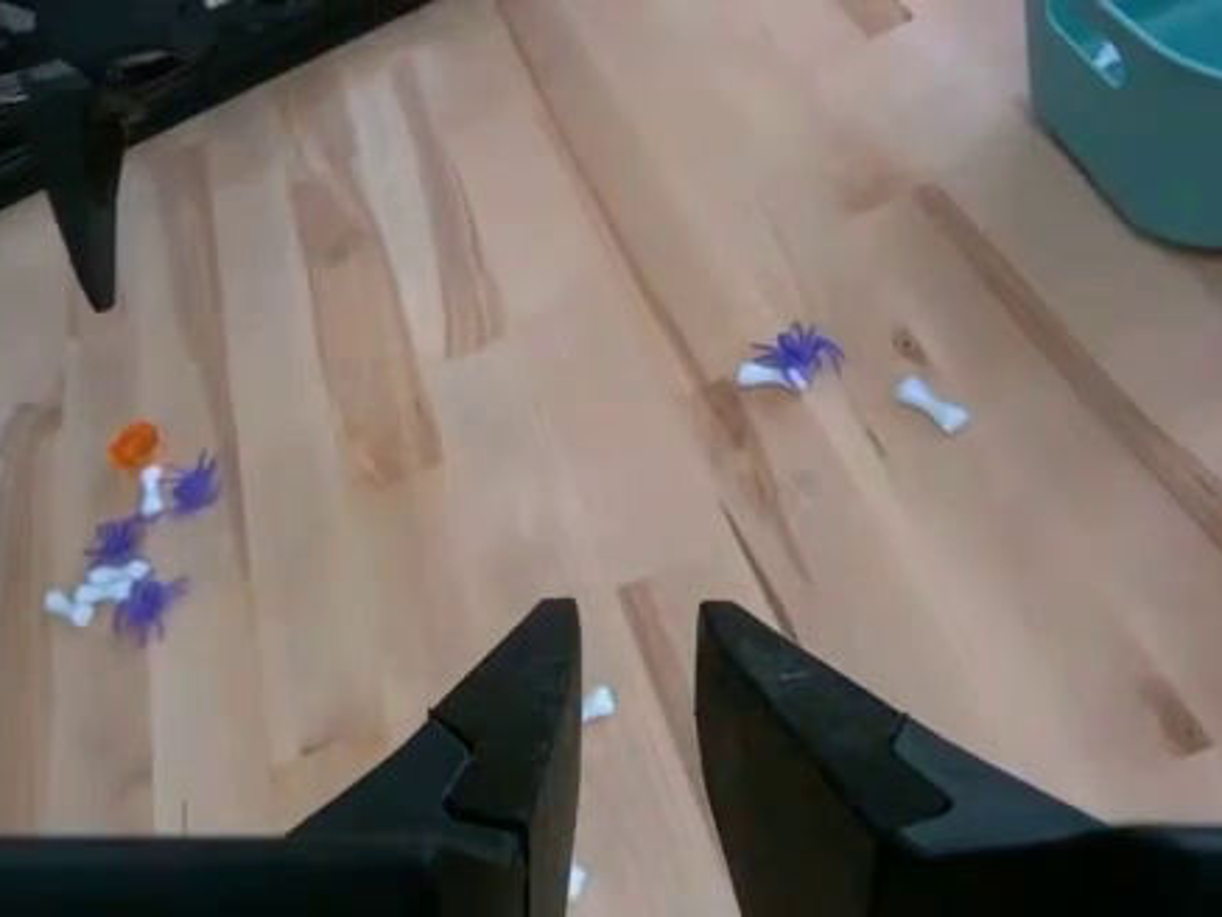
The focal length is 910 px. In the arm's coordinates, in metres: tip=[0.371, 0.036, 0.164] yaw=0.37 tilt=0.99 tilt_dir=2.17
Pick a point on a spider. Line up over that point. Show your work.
Spider: at (792, 356)
Going straight down, the gripper lands at: (816, 904)
Error right in the image ≈ 0.019 m, ignoring height (the point only appears left of the landing spot because of the viewpoint)
Error up in the image ≈ 0.182 m
Image right, in the arm's axes = (cos(yaw), sin(yaw)) = (cos(0.37), sin(0.37)) = (0.932, 0.362)
Image up, in the arm's axes = (-sin(yaw), cos(yaw)) = (-0.362, 0.932)
Move = error right × image right + error up × image up = 0.019 × (0.932, 0.362) + 0.182 × (-0.362, 0.932) = (-0.048, 0.177) m
Goal = tip + move = (0.371, 0.036) + (-0.048, 0.177) = (0.323, 0.213) m
Length of the move = √((-0.048)² + 0.177²) = 0.183 m
Already lined up (within 0.02 m)? 0.183 ≥ 0.02, so no
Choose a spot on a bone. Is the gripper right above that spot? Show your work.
Bone: at (932, 412)
Going straight down, the gripper lands at: (816, 904)
Error right in the image ≈ 0.061 m
Error up in the image ≈ 0.148 m
Image right, in the arm's axes = (cos(yaw), sin(yaw)) = (cos(0.37), sin(0.37)) = (0.932, 0.362)
Image up, in the arm's axes = (-sin(yaw), cos(yaw)) = (-0.362, 0.932)
Move = error right × image right + error up × image up = 0.061 × (0.932, 0.362) + 0.148 × (-0.362, 0.932) = (0.003, 0.160) m
Goal = tip + move = (0.371, 0.036) + (0.003, 0.160) = (0.374, 0.196) m
Length of the move = √(0.003² + 0.160²) = 0.160 m
Lined up (within 0.02 m)? 0.160 ≥ 0.02, so no
